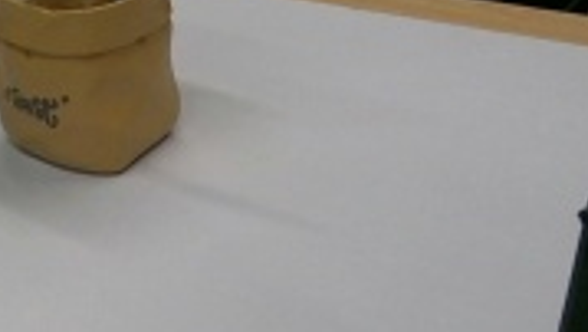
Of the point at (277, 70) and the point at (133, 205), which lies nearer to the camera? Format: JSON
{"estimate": "point at (133, 205)"}
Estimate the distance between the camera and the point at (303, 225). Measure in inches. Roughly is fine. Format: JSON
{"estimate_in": 11}
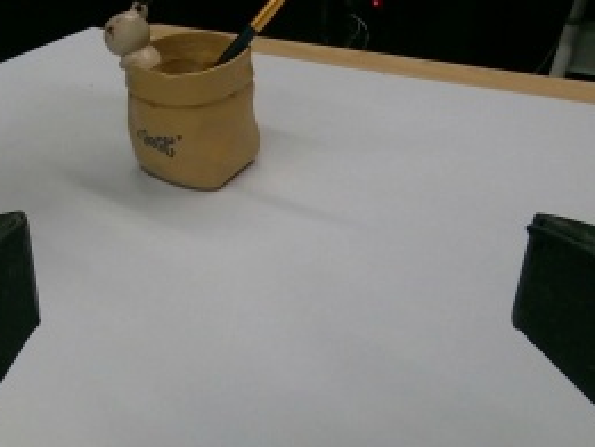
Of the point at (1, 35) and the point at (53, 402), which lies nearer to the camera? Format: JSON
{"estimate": "point at (53, 402)"}
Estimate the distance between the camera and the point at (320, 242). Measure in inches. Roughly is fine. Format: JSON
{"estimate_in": 10}
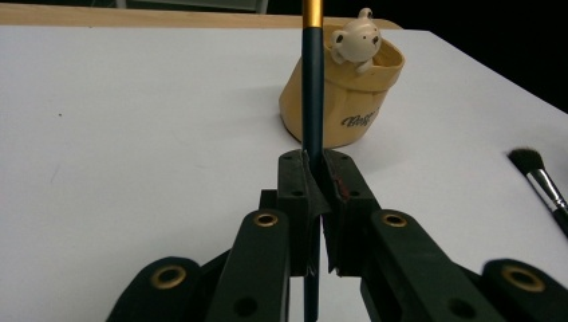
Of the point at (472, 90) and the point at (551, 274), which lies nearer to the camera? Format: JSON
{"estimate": "point at (551, 274)"}
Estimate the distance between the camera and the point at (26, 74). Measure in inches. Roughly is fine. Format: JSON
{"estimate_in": 9}
